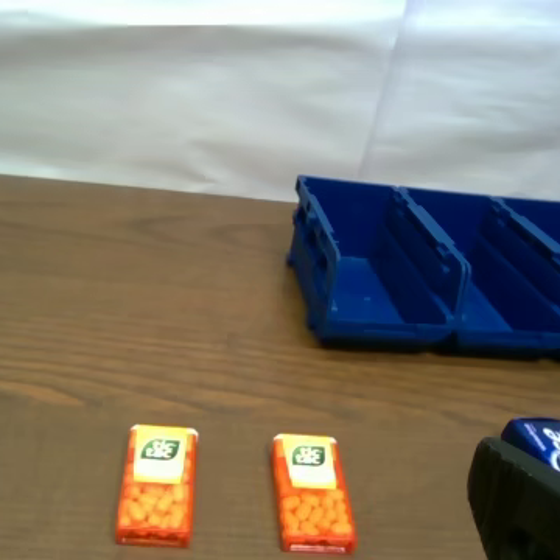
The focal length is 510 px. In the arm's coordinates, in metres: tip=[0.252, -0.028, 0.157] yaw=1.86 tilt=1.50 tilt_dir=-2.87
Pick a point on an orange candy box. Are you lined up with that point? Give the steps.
Orange candy box: at (311, 495)
Going straight down, the gripper lands: below the picture
Offset right in the picture ≈ 0.065 m
Offset up in the picture ≈ 0.109 m
Picture right, in the arm's axes = (cos(yaw), sin(yaw)) = (cos(1.86), sin(1.86)) = (-0.285, 0.958)
Picture up, in the arm's axes = (-sin(yaw), cos(yaw)) = (-0.958, -0.285)
Move = offset right * picture right + offset up * picture up = 0.065 * (-0.285, 0.958) + 0.109 * (-0.958, -0.285) = (-0.123, 0.031) m
Target = tip + move = (0.252, -0.028) + (-0.123, 0.031) = (0.129, 0.003) m
Length of the move = sqrt((-0.123)^2 + 0.031^2) = 0.127 m
Lined up (within 0.02 m)? 0.127 >= 0.02, so no
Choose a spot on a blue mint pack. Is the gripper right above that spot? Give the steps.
Blue mint pack: at (540, 436)
Going straight down, the gripper lands: below the picture
Offset right in the picture ≈ 0.208 m
Offset up in the picture ≈ 0.160 m
Picture right, in the arm's axes = (cos(yaw), sin(yaw)) = (cos(1.86), sin(1.86)) = (-0.285, 0.958)
Picture up, in the arm's axes = (-sin(yaw), cos(yaw)) = (-0.958, -0.285)
Move = offset right * picture right + offset up * picture up = 0.208 * (-0.285, 0.958) + 0.160 * (-0.958, -0.285) = (-0.213, 0.154) m
Target = tip + move = (0.252, -0.028) + (-0.213, 0.154) = (0.039, 0.126) m
Length of the move = sqrt((-0.213)^2 + 0.154^2) = 0.263 m
Lined up (within 0.02 m)? 0.263 >= 0.02, so no
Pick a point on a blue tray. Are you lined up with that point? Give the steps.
Blue tray: at (433, 266)
Going straight down, the gripper lands: below the picture
Offset right in the picture ≈ 0.166 m
Offset up in the picture ≈ 0.287 m
Picture right, in the arm's axes = (cos(yaw), sin(yaw)) = (cos(1.86), sin(1.86)) = (-0.285, 0.958)
Picture up, in the arm's axes = (-sin(yaw), cos(yaw)) = (-0.958, -0.285)
Move = offset right * picture right + offset up * picture up = 0.166 * (-0.285, 0.958) + 0.287 * (-0.958, -0.285) = (-0.322, 0.077) m
Target = tip + move = (0.252, -0.028) + (-0.322, 0.077) = (-0.070, 0.049) m
Length of the move = sqrt((-0.322)^2 + 0.077^2) = 0.331 m
Lined up (within 0.02 m)? 0.331 >= 0.02, so no
